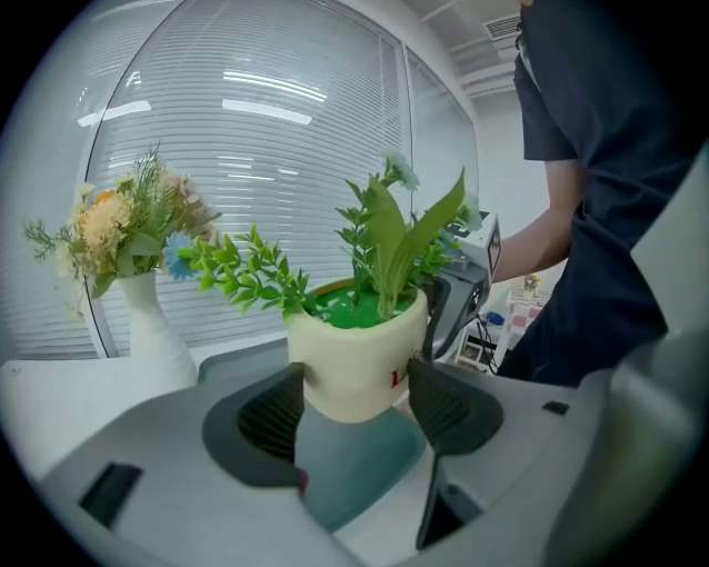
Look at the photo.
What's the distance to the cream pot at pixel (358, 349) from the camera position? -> 7.3 cm
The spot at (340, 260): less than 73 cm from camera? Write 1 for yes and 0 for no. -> 1
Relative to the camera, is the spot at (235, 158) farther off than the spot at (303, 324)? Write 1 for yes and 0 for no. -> 1
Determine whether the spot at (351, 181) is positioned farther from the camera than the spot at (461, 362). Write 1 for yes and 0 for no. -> 0
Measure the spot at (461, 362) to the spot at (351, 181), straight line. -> 152.4 cm
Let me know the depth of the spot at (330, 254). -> 48.3 cm
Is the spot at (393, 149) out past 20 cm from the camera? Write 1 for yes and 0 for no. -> 1
